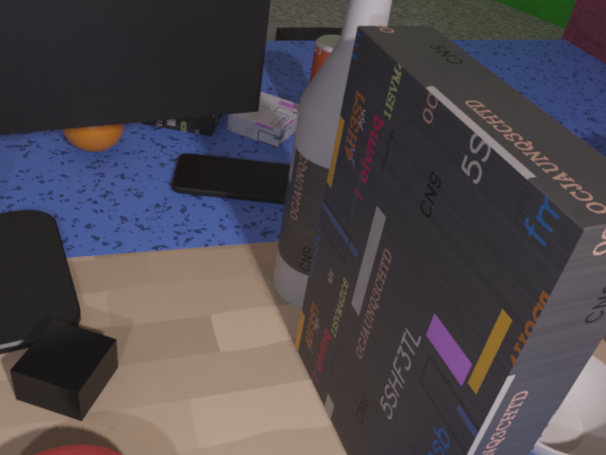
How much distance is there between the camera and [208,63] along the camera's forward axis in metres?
0.498

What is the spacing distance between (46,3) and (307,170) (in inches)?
8.45

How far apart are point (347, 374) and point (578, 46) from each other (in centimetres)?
109.6

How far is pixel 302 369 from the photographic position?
51.1 centimetres

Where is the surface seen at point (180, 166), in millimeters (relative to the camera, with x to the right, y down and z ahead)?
(-138, -69, 706)

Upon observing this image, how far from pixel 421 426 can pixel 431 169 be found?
5.76 inches

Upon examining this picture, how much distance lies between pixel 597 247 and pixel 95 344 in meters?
0.356

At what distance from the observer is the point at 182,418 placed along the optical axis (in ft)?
1.511

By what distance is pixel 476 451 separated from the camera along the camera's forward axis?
0.314m

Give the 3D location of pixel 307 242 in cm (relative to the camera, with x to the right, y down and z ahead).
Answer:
(0.4, 1.3, 52.2)

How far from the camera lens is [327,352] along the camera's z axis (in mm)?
465

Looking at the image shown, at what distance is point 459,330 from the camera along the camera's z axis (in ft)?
1.003

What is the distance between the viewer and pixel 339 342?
443 millimetres

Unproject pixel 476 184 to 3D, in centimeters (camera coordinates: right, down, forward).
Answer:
(7.8, -1.9, 28.0)

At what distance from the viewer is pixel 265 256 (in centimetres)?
61.6

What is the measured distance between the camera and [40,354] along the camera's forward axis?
44.8 cm
